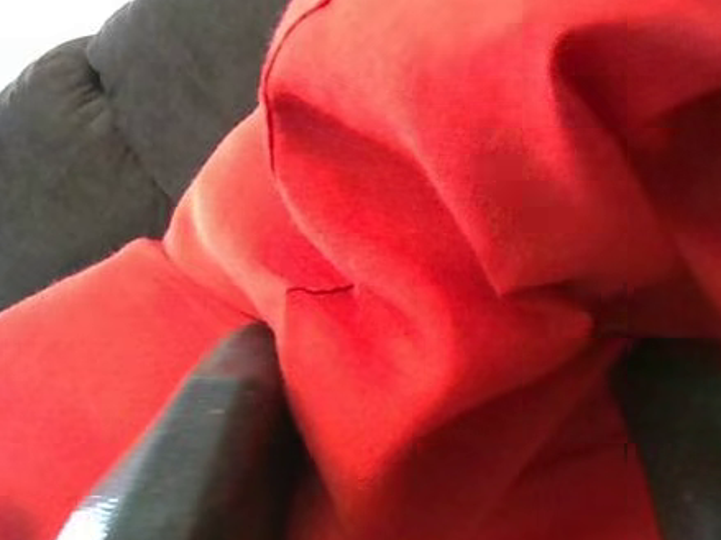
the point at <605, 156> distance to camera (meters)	0.061
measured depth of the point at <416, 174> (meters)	0.069
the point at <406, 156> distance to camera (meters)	0.069
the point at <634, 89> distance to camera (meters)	0.061
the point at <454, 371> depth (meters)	0.065
